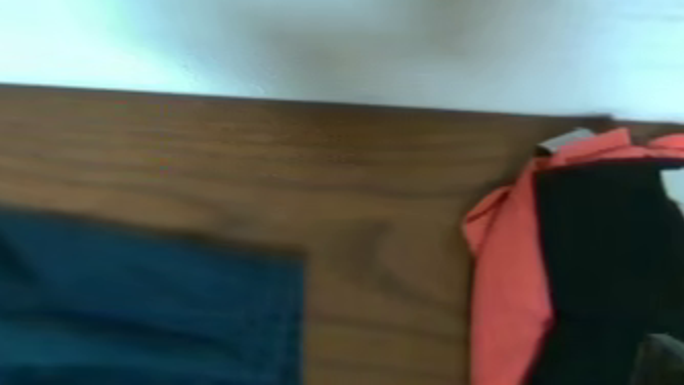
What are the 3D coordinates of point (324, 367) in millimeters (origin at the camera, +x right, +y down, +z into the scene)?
(-9, 84, 326)

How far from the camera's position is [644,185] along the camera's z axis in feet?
1.195

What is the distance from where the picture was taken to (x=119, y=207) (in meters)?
0.327

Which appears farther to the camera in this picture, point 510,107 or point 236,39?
point 510,107

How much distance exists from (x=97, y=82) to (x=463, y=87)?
0.190m

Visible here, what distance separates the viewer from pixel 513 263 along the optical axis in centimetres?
34.1

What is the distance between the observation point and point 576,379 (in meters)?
0.325

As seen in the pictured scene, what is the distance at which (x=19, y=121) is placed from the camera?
32.8cm

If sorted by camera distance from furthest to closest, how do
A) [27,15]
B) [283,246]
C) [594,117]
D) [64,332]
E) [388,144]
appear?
1. [594,117]
2. [388,144]
3. [283,246]
4. [64,332]
5. [27,15]

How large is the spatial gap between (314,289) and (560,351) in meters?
0.120

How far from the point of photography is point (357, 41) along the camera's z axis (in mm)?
299

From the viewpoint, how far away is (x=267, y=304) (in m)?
0.329

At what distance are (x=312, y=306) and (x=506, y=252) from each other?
0.333ft

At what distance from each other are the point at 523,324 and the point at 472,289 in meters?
0.031

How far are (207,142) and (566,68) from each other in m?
0.184

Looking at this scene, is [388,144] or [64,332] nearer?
[64,332]

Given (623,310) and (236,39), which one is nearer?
(236,39)

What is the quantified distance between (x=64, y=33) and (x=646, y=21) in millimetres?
253

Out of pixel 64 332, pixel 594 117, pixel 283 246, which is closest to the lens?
pixel 64 332

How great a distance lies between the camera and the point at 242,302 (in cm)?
32.7

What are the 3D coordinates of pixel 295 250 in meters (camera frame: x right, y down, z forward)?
(-0.024, 0.029, 0.339)

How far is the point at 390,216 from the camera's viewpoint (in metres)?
0.354

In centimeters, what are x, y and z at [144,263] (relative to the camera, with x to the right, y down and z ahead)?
(-9.7, 3.4, 32.2)
